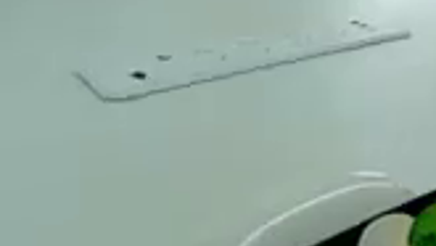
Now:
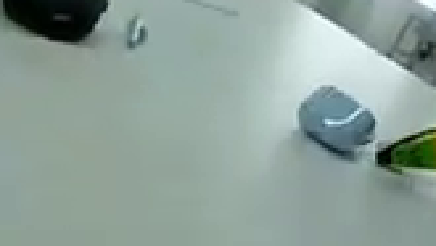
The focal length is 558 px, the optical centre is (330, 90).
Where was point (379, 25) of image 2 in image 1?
out of view
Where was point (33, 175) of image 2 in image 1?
out of view
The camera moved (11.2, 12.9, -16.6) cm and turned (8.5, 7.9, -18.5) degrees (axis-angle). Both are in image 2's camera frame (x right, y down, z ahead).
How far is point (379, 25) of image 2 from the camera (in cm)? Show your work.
In image 1: out of view, so can't triangulate
Depth by eye ≈ 536.4 cm
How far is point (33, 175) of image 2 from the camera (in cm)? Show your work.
In image 1: out of view, so can't triangulate
Depth by eye ≈ 17.6 cm
